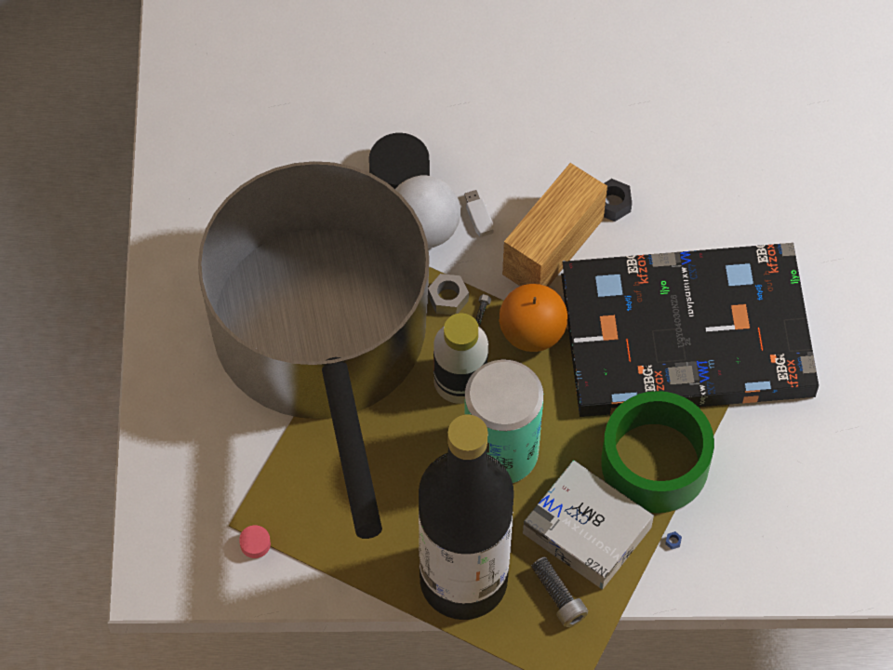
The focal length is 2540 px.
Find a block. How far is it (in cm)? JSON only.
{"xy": [554, 228], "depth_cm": 226.9}
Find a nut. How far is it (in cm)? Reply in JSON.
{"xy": [444, 285], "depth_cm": 230.1}
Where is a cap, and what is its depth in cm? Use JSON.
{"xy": [255, 542], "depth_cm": 218.5}
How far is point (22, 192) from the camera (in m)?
3.26
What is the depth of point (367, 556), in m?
2.19
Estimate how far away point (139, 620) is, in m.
2.17
